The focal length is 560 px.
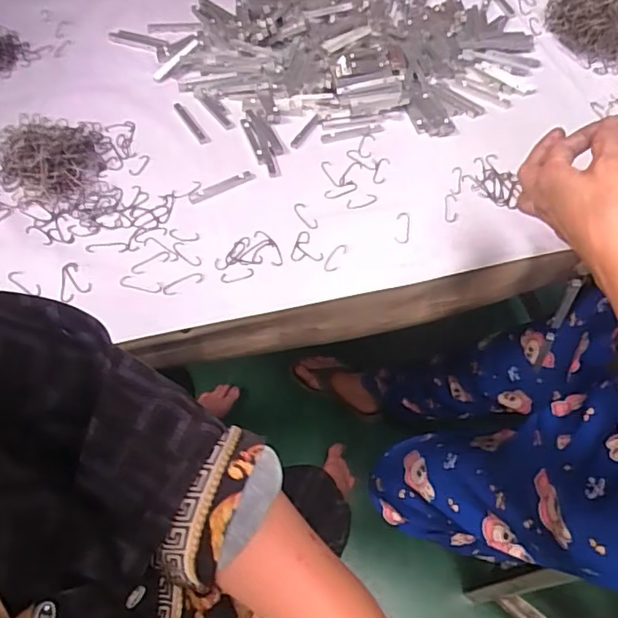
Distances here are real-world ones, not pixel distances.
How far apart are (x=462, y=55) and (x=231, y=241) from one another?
426 mm

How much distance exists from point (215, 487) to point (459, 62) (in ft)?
2.19

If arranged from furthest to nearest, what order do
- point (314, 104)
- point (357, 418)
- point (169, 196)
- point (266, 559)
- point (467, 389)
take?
point (357, 418)
point (467, 389)
point (314, 104)
point (169, 196)
point (266, 559)

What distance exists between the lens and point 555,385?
0.77m

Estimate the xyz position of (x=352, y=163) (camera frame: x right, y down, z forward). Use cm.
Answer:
(5.1, -17.2, 65.9)

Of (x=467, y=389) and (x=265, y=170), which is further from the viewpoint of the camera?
(x=467, y=389)

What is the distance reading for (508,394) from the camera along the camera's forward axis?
862 mm

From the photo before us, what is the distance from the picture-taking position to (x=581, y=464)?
57.1 centimetres

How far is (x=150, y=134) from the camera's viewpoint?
68.5 centimetres

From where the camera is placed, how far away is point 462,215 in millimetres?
620

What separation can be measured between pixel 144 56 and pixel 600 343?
69.5 centimetres

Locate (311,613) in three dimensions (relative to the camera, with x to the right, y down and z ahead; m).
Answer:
(0.001, 0.157, 0.289)

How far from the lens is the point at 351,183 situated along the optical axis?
64.6 cm

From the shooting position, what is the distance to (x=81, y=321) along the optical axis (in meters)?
0.32

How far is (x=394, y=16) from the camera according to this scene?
80.8 cm

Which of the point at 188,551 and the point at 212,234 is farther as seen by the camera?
the point at 212,234

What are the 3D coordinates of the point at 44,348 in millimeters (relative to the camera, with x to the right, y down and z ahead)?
(-135, 20, 286)

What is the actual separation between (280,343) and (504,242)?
26.3cm

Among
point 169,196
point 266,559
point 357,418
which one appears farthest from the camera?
point 357,418

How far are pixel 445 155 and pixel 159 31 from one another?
17.38 inches

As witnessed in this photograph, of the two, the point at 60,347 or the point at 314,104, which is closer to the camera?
the point at 60,347

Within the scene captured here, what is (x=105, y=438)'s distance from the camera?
0.968 ft

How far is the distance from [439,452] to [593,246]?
1.390ft
